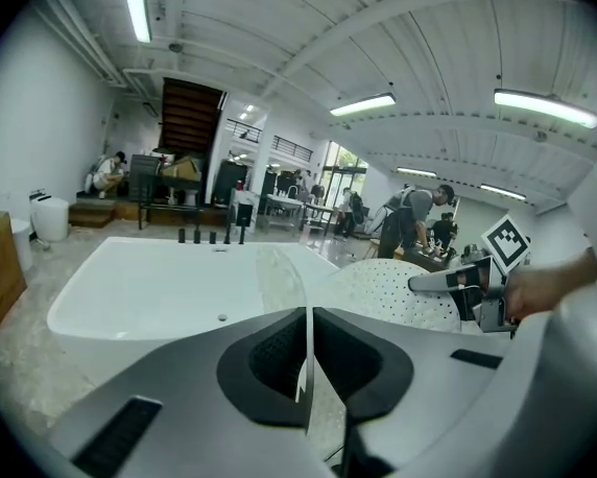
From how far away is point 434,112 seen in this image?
5.125 feet

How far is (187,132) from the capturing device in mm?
3238

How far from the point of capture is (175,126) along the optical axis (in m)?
3.006

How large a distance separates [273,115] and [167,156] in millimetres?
2567

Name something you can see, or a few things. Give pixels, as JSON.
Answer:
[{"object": "bathtub", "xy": [134, 295]}]

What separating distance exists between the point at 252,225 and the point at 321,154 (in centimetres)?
378.0

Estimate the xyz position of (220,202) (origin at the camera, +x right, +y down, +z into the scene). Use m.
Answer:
(-1.707, -0.768, 3.224)

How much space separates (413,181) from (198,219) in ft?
20.914

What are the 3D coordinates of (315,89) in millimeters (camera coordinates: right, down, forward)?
(281, -2727, 2159)

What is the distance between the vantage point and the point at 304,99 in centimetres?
262.7

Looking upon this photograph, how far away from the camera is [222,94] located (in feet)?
8.488

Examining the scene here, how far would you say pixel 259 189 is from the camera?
3263 mm

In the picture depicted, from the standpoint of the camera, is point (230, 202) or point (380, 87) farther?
point (230, 202)

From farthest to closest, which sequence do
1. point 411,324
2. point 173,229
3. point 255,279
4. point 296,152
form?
point 296,152, point 173,229, point 255,279, point 411,324

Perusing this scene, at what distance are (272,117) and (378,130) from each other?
2.498m

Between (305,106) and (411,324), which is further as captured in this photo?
(305,106)

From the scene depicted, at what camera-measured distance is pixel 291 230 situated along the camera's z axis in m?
4.129

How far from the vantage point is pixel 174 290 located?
1.811 feet
